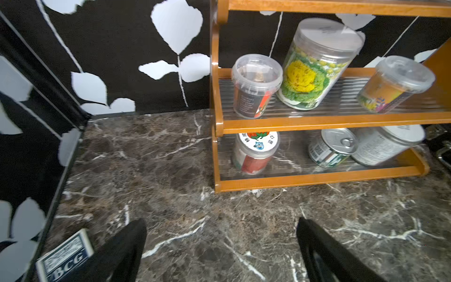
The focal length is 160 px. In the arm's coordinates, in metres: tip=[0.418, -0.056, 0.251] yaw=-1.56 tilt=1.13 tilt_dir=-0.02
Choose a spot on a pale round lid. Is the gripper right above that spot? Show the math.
Pale round lid: at (328, 32)
Spot straight below the gripper: (213, 253)
Gap right in the picture: about 0.138 m
Gap up in the picture: about 0.210 m
Picture right, in the arm's axes = (cos(yaw), sin(yaw)) = (cos(-1.56), sin(-1.56)) = (0.011, -1.000)
Picture up, in the arm's axes = (-sin(yaw), cos(yaw)) = (1.000, 0.011)
Move = gap right * picture right + gap up * picture up = 0.138 * (0.011, -1.000) + 0.210 * (1.000, 0.011) = (0.212, -0.136) m
New position = tip + move = (0.418, -0.056) + (0.212, -0.136) = (0.630, -0.192) m
Length of the move = sqrt(0.212^2 + (-0.136)^2) = 0.252 m
Lined up (within 0.02 m)? 0.252 >= 0.02, so no
